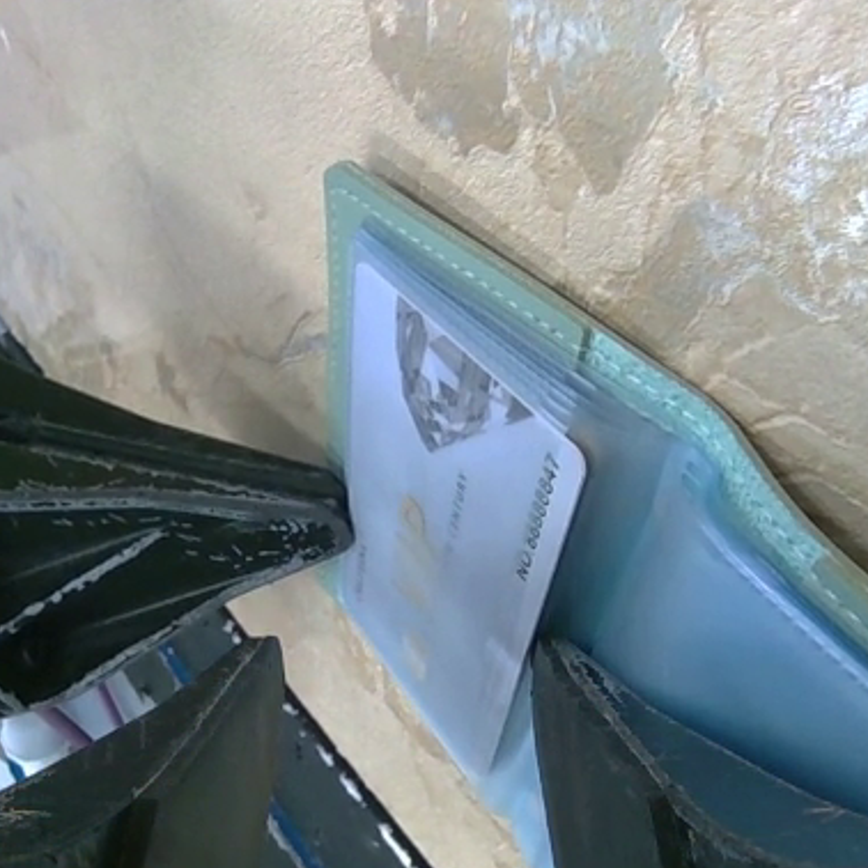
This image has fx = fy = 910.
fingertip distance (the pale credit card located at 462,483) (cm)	3.1
